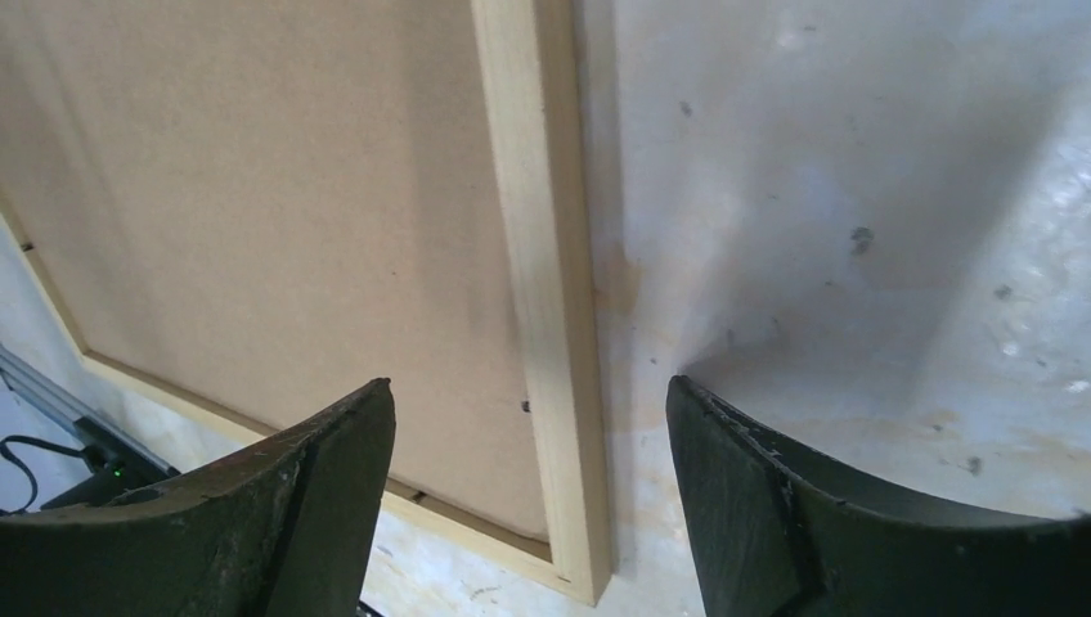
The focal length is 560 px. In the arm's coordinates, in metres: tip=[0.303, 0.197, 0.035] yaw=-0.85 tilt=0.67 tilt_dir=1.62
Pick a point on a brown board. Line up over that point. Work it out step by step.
Brown board: pixel (247, 180)
Where the gripper would land: (554, 368)
Gap right in the image ≈ -0.138 m
Gap up in the image ≈ 0.034 m
Image right, in the arm's axes = (cos(yaw), sin(yaw)) = (cos(-0.85), sin(-0.85)) = (0.660, -0.751)
Image up, in the arm's axes = (-sin(yaw), cos(yaw)) = (0.751, 0.660)
Move = gap right · image right + gap up · image up = -0.138 · (0.660, -0.751) + 0.034 · (0.751, 0.660) = (-0.066, 0.126) m
Target = tip + move = (0.303, 0.197) + (-0.066, 0.126) = (0.237, 0.323) m
Length of the move = √((-0.066)² + 0.126²) = 0.142 m
Lined up before the move (within 0.02 m)? 0.142 ≥ 0.02, so no
